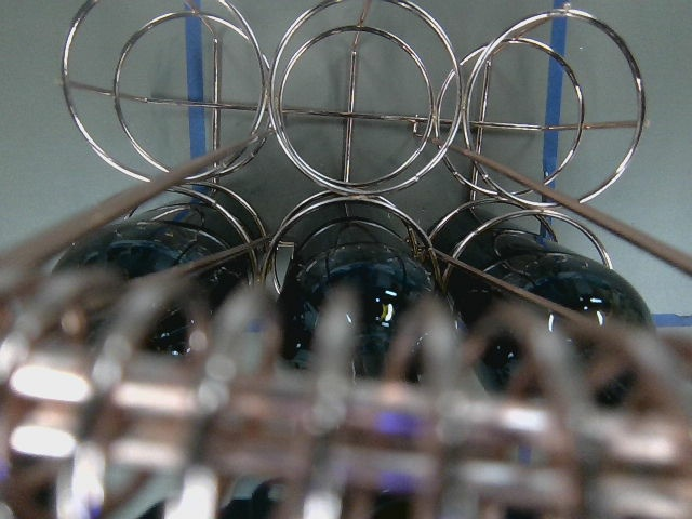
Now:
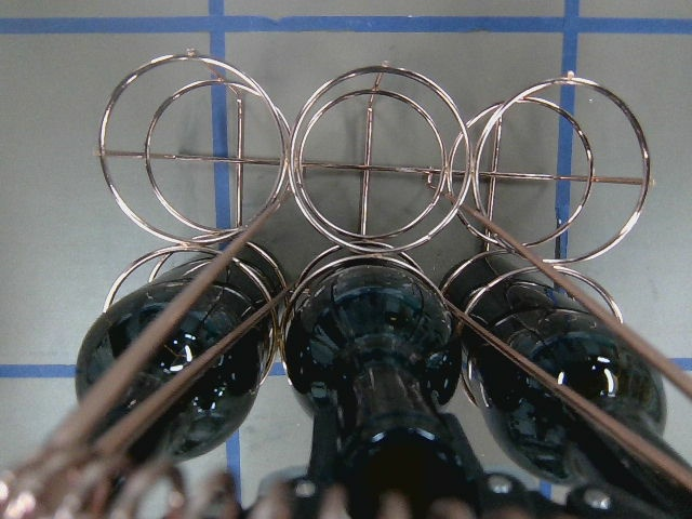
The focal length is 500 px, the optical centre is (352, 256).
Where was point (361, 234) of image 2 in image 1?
[344, 181]
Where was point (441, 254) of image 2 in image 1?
[425, 208]
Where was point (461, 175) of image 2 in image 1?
[447, 124]
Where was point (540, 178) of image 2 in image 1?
[528, 129]
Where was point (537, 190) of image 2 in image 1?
[525, 142]
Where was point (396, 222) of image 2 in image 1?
[379, 171]
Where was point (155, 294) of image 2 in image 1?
[124, 231]
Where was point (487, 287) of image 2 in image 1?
[475, 231]
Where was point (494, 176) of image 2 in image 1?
[481, 126]
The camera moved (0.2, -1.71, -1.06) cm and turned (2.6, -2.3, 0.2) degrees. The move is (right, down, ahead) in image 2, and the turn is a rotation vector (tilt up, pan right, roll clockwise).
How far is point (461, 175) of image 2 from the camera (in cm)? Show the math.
In image 1: (447, 124)
Lens distortion: small
Without the rotation = (447, 124) rotated by (-2.6, 2.3, -0.2) degrees = (466, 147)
Shift in y = 147 - 175 = -28 px
Pixels from centre = 147 - 256 = -109 px
Depth = (focal length · move down - pixels from centre · move ahead) / shift = (500 · (-1.71) - (-109) · (-1.06)) / (-28) = (-855 - 115.54) / (-28) = -970.54 / (-28) = 34.7 cm
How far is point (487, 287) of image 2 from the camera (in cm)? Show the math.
In image 1: (475, 231)
Lens distortion: small
Without the rotation = (475, 231) rotated by (-2.6, 2.3, -0.2) degrees = (496, 253)
Shift in y = 253 - 287 = -34 px
Pixels from centre = 253 - 256 = -3 px
Depth = (focal length · move down - pixels from centre · move ahead) / shift = (500 · (-1.71) - (-3) · (-1.06)) / (-34) = (-855 - 3.18) / (-34) = -858.18 / (-34) = 25.2 cm
